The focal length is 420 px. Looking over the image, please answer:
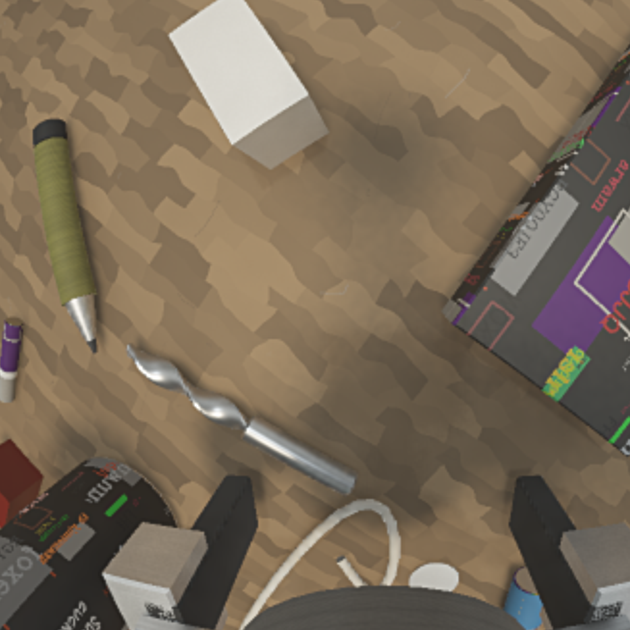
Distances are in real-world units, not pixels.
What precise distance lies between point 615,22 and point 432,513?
0.727 ft

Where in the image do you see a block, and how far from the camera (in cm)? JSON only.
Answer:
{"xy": [247, 81], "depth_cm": 10.3}

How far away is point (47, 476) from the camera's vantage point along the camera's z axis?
0.189 m

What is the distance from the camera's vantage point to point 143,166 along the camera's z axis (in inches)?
5.97

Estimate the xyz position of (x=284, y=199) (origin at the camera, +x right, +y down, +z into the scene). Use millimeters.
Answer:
(-12, -41, 144)

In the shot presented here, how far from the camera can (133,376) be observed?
0.166 metres

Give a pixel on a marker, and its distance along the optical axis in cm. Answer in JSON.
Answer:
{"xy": [64, 226], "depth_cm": 14.7}

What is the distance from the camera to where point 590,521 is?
0.140 m

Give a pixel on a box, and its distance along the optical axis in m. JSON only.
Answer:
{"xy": [613, 239], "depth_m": 0.099}

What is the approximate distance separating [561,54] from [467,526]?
7.71 inches

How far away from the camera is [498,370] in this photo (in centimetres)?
13.9

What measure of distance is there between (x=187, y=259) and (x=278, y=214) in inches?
1.53

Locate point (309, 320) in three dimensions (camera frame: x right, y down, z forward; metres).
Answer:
(-0.002, 0.002, 0.148)

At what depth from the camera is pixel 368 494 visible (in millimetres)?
155

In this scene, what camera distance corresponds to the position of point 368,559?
0.161 metres

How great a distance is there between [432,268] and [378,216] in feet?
0.085

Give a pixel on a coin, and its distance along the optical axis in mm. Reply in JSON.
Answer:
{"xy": [434, 577], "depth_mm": 155}

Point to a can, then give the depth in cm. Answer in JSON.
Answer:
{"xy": [41, 602], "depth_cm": 9.0}

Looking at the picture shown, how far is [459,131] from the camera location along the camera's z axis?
12.9 centimetres
